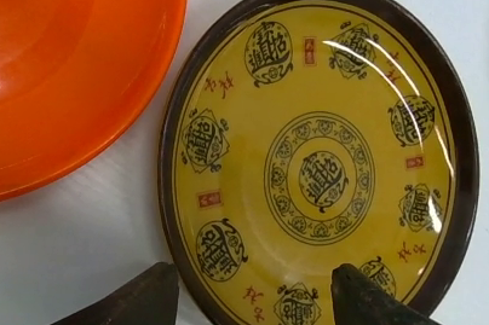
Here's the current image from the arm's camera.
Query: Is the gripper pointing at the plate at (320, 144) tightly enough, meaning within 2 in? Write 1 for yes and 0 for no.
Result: 1
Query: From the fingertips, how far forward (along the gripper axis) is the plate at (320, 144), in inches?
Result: ~2.5 in.
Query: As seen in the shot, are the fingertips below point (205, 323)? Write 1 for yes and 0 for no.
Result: 0.
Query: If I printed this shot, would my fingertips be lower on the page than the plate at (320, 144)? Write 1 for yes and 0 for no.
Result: 1.
